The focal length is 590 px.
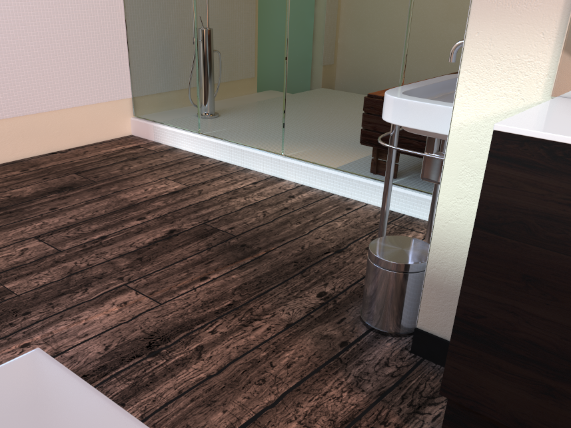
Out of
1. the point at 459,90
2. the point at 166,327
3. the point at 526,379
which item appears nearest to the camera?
the point at 526,379

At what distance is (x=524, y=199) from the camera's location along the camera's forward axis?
109cm

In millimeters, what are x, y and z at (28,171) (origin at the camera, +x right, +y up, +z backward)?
(-1470, 244, -3375)

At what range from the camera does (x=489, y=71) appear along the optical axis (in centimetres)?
143

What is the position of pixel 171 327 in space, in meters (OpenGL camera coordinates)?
(-0.38, -0.38, -1.96)

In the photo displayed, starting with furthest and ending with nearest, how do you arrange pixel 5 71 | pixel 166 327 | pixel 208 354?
1. pixel 5 71
2. pixel 166 327
3. pixel 208 354

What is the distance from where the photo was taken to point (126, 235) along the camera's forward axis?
2612 mm

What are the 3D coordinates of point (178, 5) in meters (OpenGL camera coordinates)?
(-0.64, 1.24, -3.52)

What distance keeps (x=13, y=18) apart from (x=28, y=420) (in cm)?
324

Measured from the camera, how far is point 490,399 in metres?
1.30

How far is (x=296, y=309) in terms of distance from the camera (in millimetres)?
2083

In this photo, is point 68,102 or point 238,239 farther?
point 68,102

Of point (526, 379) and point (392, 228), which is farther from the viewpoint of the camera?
point (392, 228)

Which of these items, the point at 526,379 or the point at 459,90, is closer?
the point at 526,379

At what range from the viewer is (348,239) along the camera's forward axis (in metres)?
2.63

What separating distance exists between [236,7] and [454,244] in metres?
2.13

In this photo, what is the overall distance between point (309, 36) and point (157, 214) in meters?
1.17

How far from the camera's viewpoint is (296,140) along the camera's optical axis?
10.7 ft

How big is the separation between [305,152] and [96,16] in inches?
64.5

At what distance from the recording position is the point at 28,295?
2.12m

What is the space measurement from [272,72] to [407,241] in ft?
5.21

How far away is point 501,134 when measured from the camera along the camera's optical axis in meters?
1.07

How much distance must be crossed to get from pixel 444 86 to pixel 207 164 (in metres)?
1.81
